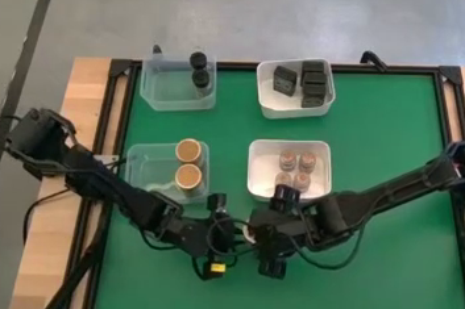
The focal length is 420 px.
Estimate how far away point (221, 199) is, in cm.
92.0
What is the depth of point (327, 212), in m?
0.688
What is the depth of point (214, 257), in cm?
89.5
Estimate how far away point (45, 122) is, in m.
0.686
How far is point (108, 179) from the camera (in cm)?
73.3
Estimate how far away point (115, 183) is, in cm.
74.4
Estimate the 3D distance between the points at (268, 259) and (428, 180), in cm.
32.9
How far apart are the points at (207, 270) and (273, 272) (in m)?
0.169
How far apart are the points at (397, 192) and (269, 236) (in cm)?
21.8
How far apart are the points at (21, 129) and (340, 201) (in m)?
0.528
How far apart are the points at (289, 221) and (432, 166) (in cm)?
25.0
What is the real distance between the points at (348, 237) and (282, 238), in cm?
10.8
